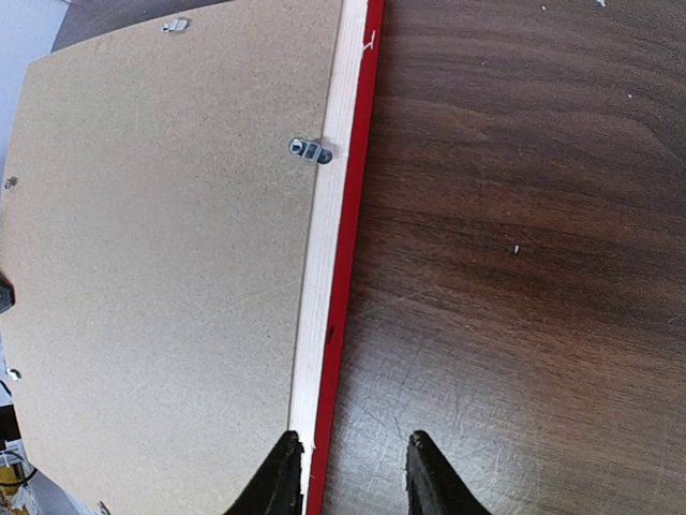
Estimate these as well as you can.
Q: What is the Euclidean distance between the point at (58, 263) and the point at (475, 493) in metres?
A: 0.374
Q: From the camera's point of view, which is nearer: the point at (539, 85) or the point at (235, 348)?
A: point at (539, 85)
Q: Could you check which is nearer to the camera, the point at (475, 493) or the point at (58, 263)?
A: point at (475, 493)
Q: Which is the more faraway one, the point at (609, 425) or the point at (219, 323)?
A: point at (219, 323)
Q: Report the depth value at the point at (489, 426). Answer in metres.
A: 0.145
